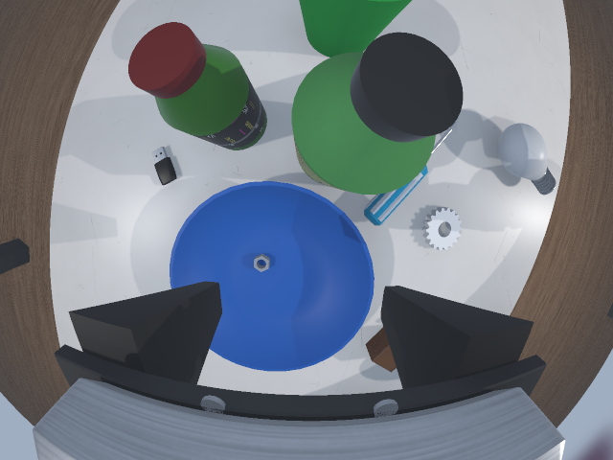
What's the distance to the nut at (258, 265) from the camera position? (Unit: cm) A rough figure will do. about 22 cm
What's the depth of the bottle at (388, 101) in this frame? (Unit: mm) about 55 mm
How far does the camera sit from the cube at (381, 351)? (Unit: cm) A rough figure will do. about 22 cm
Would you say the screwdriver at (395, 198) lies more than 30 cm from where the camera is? no
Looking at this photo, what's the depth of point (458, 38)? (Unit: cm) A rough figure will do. about 19 cm
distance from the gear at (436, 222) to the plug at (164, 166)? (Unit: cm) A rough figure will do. about 25 cm
